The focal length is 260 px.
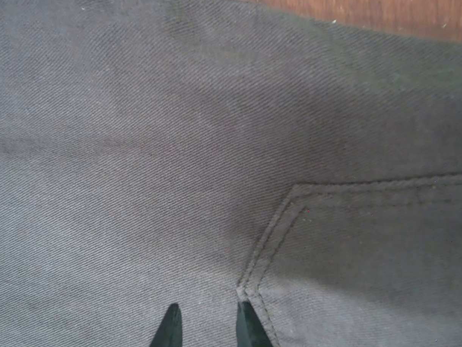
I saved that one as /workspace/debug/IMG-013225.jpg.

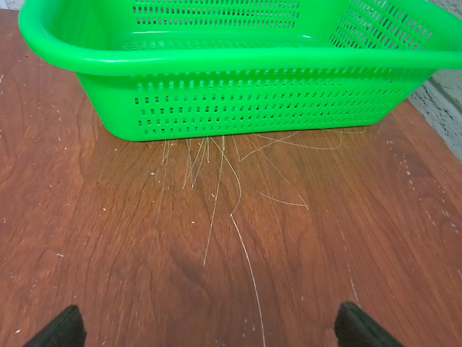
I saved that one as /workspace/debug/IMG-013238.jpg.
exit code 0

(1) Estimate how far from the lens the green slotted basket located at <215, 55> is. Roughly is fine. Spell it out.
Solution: six inches
